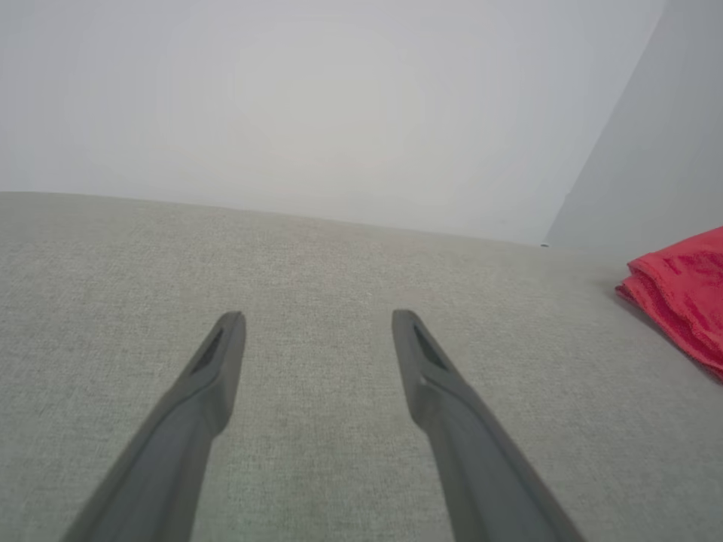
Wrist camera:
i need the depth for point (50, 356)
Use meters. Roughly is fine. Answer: 0.19 meters
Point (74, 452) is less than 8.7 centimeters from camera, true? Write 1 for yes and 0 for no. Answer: 0
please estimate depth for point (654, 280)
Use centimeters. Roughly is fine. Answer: 36 centimeters
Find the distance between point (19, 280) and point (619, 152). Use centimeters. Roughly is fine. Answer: 87 centimeters
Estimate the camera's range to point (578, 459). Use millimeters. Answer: 218 millimeters
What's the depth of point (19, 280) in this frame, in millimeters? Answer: 237 millimeters
